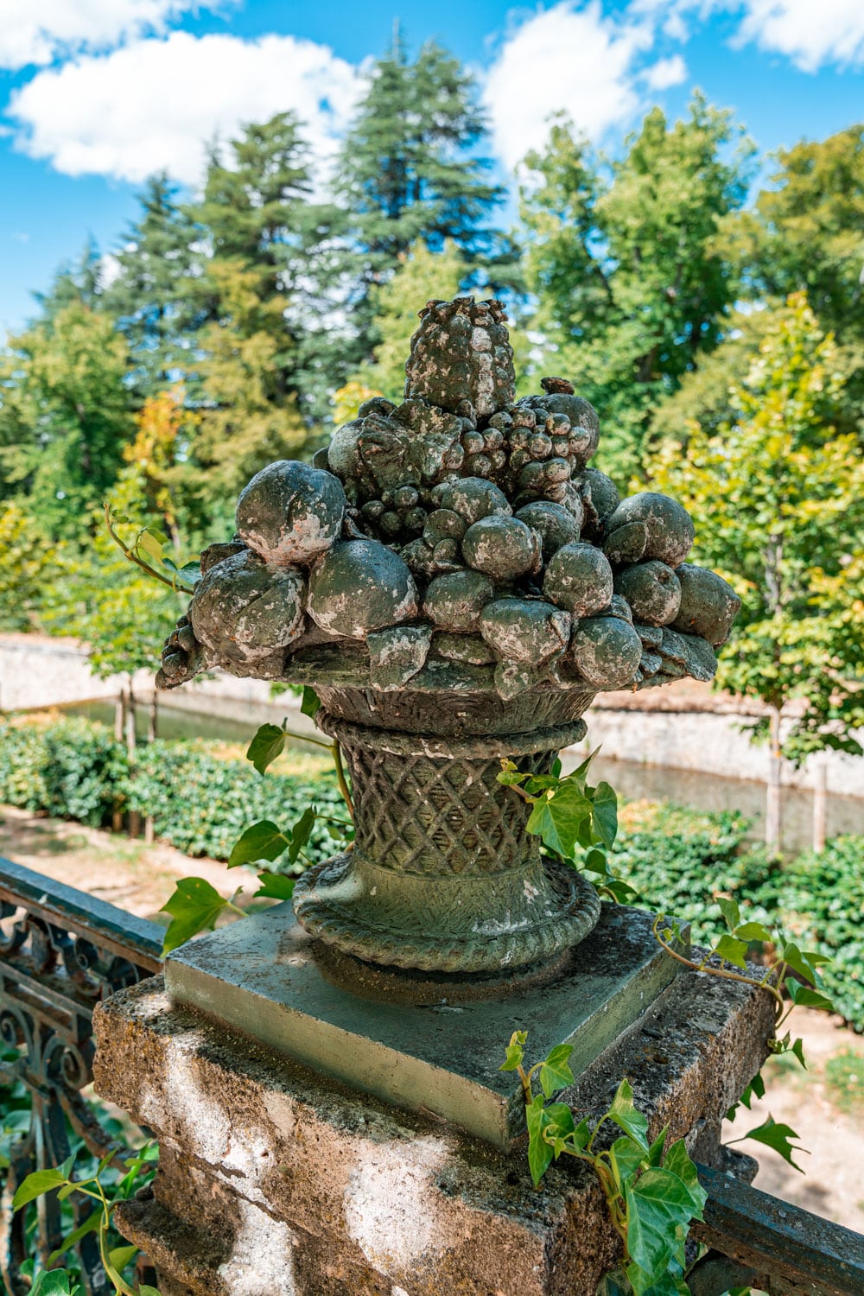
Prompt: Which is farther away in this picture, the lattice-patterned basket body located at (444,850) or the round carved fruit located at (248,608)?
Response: The lattice-patterned basket body

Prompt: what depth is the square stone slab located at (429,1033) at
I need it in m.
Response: 1.034 metres

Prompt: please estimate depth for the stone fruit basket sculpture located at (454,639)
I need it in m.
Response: 0.995 metres

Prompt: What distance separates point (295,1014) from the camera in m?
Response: 1.077 metres

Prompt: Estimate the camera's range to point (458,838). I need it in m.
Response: 1.149 metres

